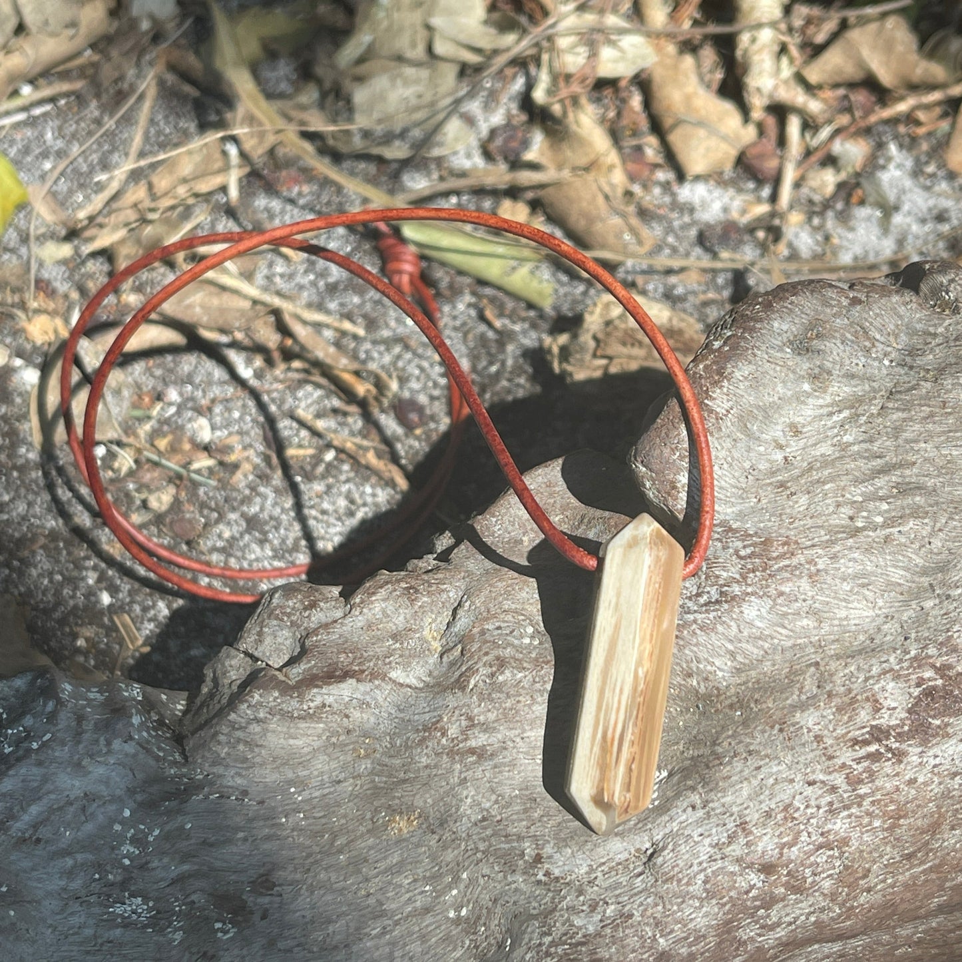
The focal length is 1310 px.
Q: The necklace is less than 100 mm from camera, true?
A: no
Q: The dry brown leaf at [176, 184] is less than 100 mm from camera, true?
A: no
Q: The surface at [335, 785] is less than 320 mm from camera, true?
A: yes
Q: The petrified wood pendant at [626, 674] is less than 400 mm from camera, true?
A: yes
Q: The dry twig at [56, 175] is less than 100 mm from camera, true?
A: no
